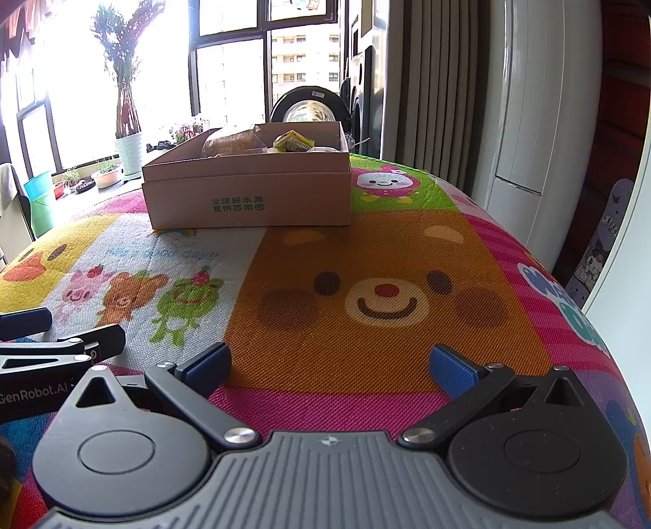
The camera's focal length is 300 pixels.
Operator: Depth check: is the surface at 222,422 in front of the surface at 551,359 from the camera's point of view? (yes/no)
Robot: yes
Operator: the depth at the surface at 551,169 (m)? Reply in plain English.
Robot: Depth: 0.575 metres.
Operator: If I drew a straight line from the surface at 551,169 to the surface at 222,422, how long would it be (m)? Reply in plain English.
Robot: It's about 0.831 metres.
Operator: depth of the surface at 314,254
Give it in m. Reply in plain English.
Robot: 0.232 metres from the camera.
Operator: Tell me whether the surface at 313,77 is closer to the camera than the surface at 261,405. (yes/no)
Robot: no
Operator: What's the depth to the surface at 172,98 (m)? Reply in plain English.
Robot: Around 2.211 metres.
Operator: Measure the surface at 313,77 to the surface at 261,405, straight line. Give it in m. Reply in plain English.
Robot: My estimate is 2.731 metres.
Operator: Not the pixel distance, the real one: how far is the surface at 172,98 from the surface at 551,359 (m)? Reply in plain English.
Robot: approx 3.099 metres
